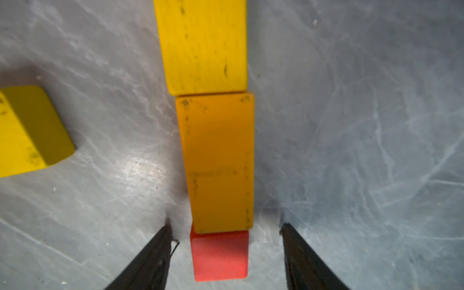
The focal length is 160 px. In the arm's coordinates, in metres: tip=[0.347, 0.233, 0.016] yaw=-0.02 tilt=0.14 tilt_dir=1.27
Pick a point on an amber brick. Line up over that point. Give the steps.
Amber brick: pixel (219, 163)
Spot straight below the gripper: (228, 234)
Error right in the image ≈ -0.005 m
Error up in the image ≈ 0.049 m
Image right, in the arm's axes = (cos(yaw), sin(yaw)) = (cos(-0.02), sin(-0.02)) = (1.000, -0.020)
Image up, in the arm's axes = (-sin(yaw), cos(yaw)) = (0.020, 1.000)
Move = error right × image right + error up × image up = -0.005 × (1.000, -0.020) + 0.049 × (0.020, 1.000) = (-0.004, 0.049) m
Target = tip + move = (0.347, 0.233) + (-0.004, 0.049) = (0.343, 0.282) m
Distance to move = √((-0.004)² + 0.049²) = 0.049 m
Already lined up (within 0.02 m)? 0.049 ≥ 0.02, so no
